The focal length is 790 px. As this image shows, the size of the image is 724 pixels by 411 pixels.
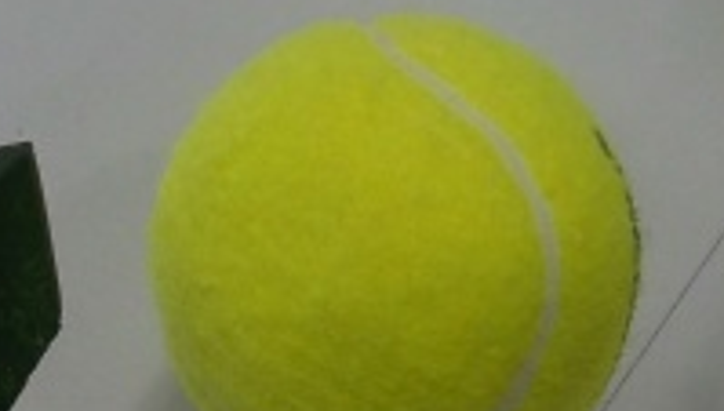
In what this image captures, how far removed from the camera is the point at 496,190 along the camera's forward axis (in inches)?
3.22

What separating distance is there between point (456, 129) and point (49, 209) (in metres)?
0.093

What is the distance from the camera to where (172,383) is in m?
0.135

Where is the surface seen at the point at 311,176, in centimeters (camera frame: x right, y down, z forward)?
(-0.5, -0.3, 8.1)

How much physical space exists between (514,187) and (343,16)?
3.63 inches

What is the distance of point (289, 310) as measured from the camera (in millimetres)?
80

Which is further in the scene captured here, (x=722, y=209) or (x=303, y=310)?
(x=722, y=209)

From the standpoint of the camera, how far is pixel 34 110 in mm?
153

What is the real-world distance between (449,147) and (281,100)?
1.9 centimetres

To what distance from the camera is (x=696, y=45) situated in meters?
0.167

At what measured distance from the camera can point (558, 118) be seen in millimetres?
90

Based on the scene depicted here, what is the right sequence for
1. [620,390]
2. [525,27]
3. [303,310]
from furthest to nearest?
[525,27] > [620,390] > [303,310]

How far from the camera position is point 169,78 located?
15.7 centimetres

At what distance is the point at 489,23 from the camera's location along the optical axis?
0.546 ft

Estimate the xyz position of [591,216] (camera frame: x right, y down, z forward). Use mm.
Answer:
(25, 1, 87)

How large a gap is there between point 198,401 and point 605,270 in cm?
5.0

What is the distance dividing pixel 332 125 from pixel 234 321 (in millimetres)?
23

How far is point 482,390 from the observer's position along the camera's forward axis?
8.2 cm

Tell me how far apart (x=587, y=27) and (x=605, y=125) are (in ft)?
0.076

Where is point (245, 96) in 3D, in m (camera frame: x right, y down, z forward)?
(-0.013, -0.012, 0.089)

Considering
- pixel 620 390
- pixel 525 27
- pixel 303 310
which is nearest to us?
pixel 303 310

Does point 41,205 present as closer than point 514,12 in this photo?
Yes

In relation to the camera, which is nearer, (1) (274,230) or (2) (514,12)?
(1) (274,230)
